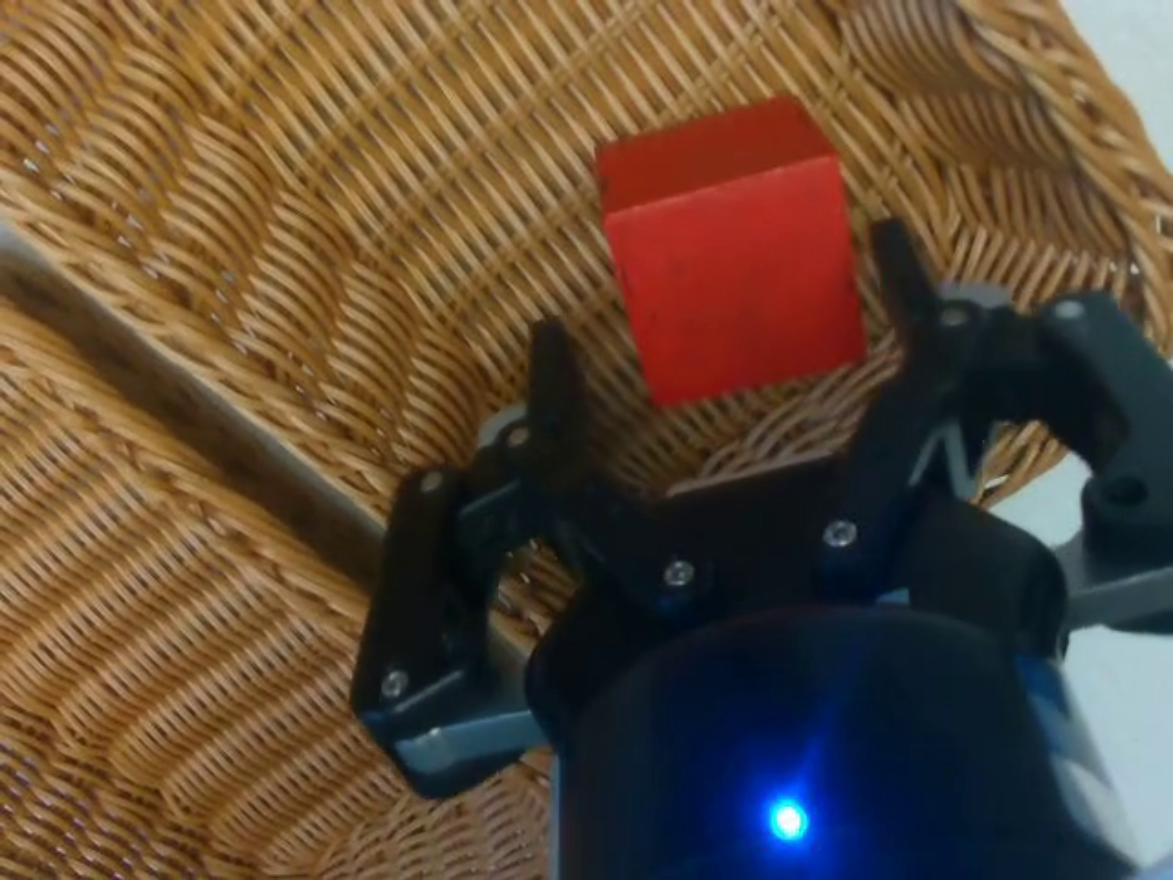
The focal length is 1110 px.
The cube at pixel (734,250) is roughly 2.0 in across.
The distance between the lens and the basket at pixel (222,219) is 10.5 in.
